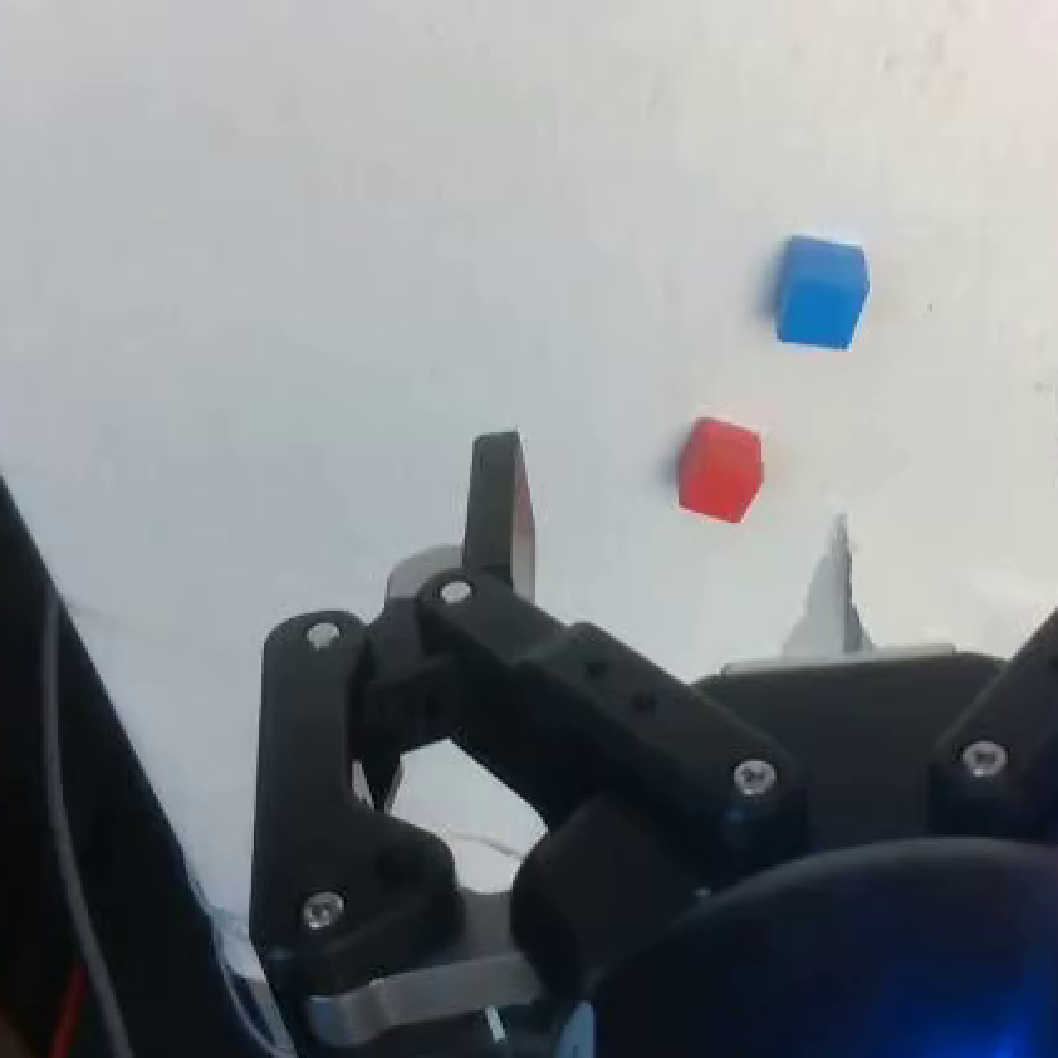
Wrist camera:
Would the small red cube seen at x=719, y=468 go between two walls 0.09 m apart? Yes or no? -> Yes.
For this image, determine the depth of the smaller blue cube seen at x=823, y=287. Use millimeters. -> 577 mm.
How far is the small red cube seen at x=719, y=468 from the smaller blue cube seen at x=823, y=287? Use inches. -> 3.7 in.
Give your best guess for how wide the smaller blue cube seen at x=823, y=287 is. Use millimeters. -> 36 mm.
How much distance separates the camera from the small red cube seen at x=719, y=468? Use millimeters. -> 638 mm.
